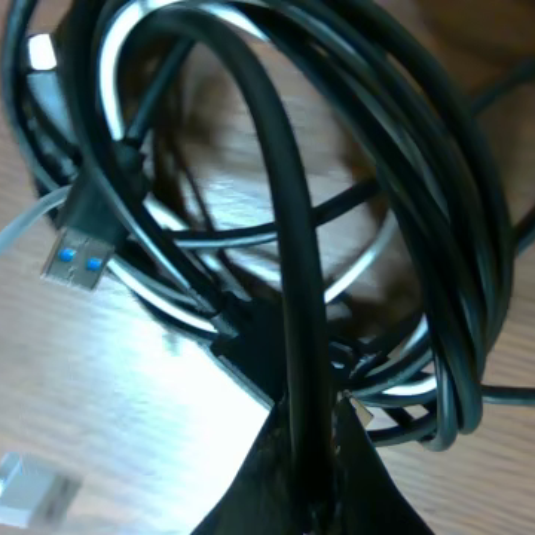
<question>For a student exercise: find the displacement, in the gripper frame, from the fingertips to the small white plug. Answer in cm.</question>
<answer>11.3 cm to the left, 10.1 cm down, 6.6 cm forward.</answer>
